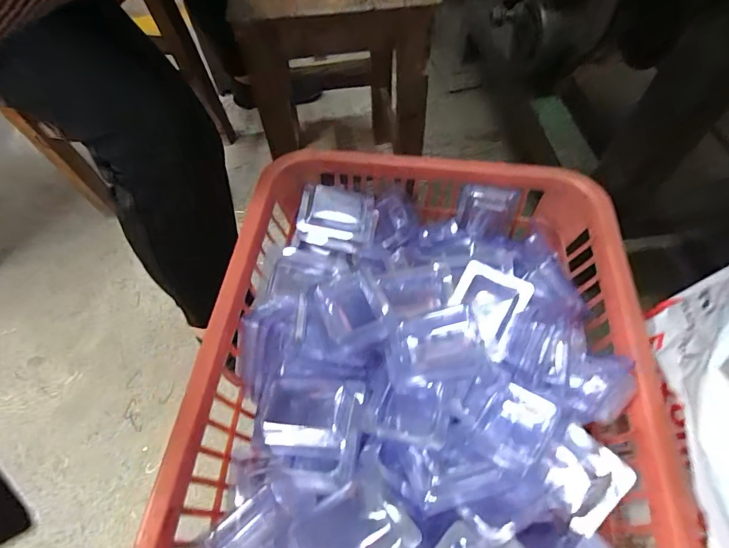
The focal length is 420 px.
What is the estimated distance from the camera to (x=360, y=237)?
1.591 ft

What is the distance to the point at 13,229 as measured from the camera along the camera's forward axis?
1.05 metres

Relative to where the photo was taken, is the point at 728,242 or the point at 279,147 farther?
the point at 728,242

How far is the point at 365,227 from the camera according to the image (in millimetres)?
486

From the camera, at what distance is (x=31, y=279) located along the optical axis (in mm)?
1023

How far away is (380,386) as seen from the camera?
1.192 feet

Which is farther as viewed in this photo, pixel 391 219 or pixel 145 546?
pixel 391 219

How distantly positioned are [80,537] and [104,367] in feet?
0.92

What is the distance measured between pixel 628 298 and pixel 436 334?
0.18 m

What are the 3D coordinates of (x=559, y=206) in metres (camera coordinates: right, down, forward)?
(0.223, -0.077, 0.478)

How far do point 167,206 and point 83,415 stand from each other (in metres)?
0.53

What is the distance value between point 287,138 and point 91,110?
1.024ft

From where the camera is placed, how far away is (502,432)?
0.35m

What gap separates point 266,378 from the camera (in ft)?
1.24

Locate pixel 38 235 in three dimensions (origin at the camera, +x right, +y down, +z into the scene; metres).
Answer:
(-0.854, -0.100, 1.092)

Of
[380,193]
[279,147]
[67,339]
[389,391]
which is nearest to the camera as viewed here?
[389,391]

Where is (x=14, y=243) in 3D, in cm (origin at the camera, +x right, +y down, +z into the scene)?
(-86.8, -7.6, 103.4)

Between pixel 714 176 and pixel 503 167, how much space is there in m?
0.69

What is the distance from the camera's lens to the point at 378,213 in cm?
51.3

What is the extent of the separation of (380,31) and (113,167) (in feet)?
2.10

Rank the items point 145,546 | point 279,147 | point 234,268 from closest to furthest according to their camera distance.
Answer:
1. point 145,546
2. point 234,268
3. point 279,147

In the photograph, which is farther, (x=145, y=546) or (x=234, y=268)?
(x=234, y=268)

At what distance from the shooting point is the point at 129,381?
0.76 meters
